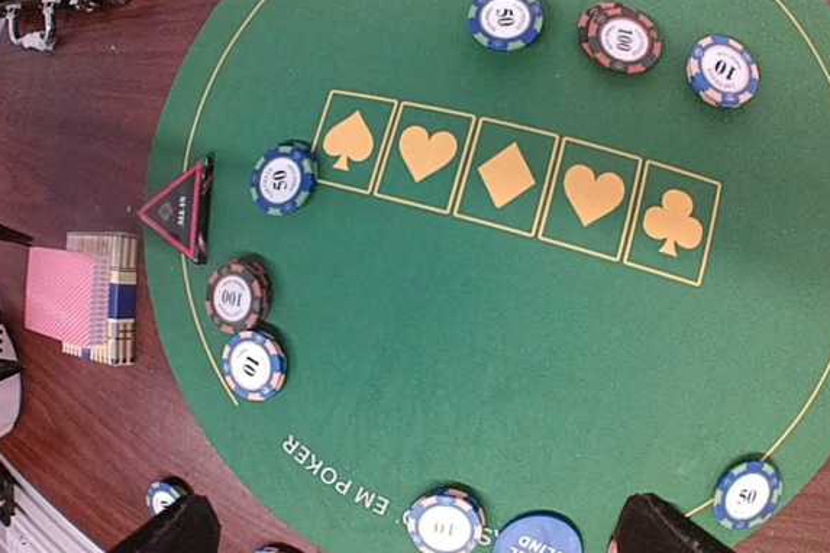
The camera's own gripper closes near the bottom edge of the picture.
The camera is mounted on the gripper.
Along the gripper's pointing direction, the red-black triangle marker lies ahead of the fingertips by 214 millimetres.
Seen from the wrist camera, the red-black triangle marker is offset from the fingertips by 151 millimetres to the left.
